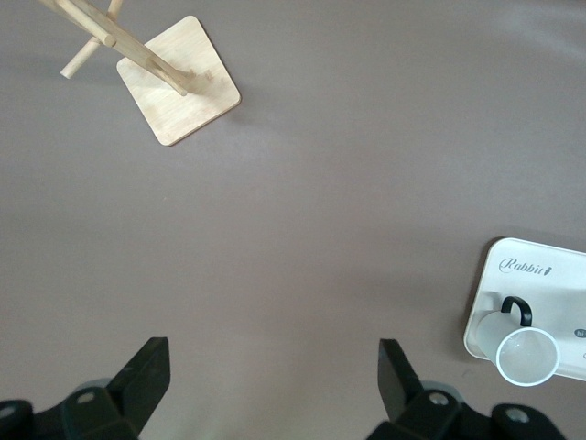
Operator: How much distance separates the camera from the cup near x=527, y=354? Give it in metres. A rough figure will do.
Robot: 0.59
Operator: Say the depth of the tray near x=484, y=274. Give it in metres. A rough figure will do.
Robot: 0.61
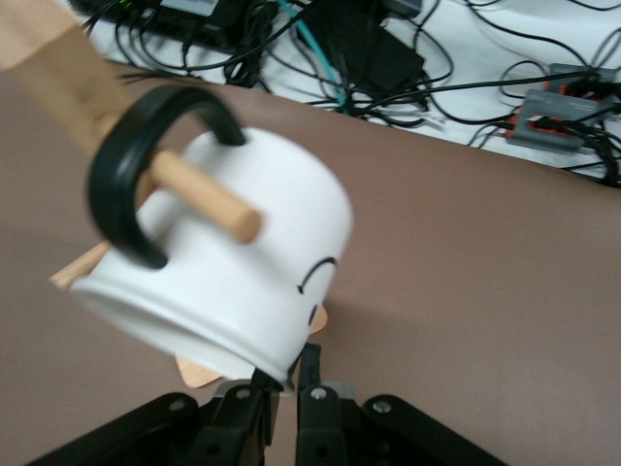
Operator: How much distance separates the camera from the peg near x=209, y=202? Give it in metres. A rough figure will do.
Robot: 0.11
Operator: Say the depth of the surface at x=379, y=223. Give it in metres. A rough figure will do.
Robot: 0.46
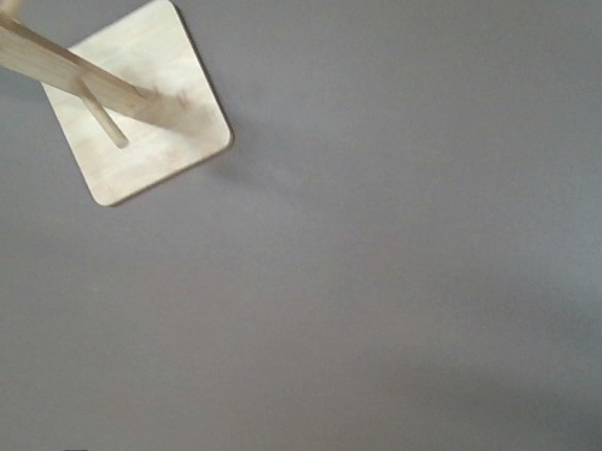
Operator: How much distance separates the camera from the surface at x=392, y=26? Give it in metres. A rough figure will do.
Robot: 0.54
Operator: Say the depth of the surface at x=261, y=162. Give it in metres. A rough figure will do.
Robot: 0.56
